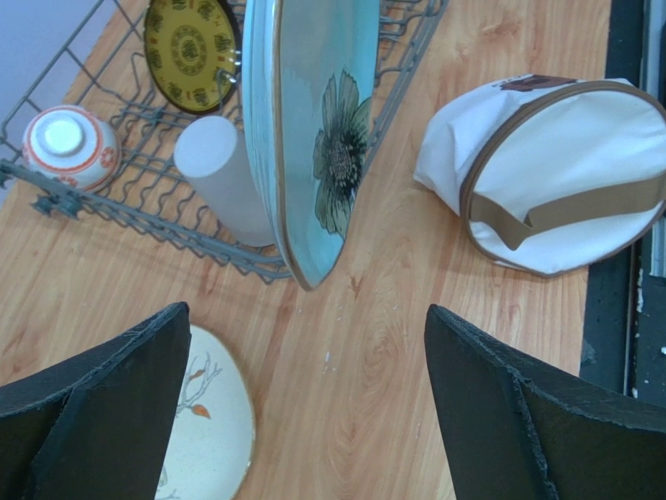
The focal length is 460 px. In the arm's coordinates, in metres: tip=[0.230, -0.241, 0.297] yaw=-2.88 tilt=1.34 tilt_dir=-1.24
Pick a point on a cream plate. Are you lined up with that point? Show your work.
Cream plate: pixel (209, 450)
Where the gripper would land if lowered vertically: (395, 424)
Offset right in the image ≈ -0.165 m
Offset up in the image ≈ -0.022 m
Image right, in the arm's axes = (cos(yaw), sin(yaw)) = (cos(-2.88), sin(-2.88)) = (-0.966, -0.259)
Image up, in the arm's axes = (-sin(yaw), cos(yaw)) = (0.259, -0.966)
Move = offset right * image right + offset up * image up = -0.165 * (-0.966, -0.259) + (-0.022) * (0.259, -0.966) = (0.154, 0.064) m
Target = tip + move = (0.230, -0.241) + (0.154, 0.064) = (0.384, -0.177) m
Length of the move = sqrt(0.154^2 + 0.064^2) = 0.167 m
Lined up (within 0.02 m)? 0.167 >= 0.02, so no
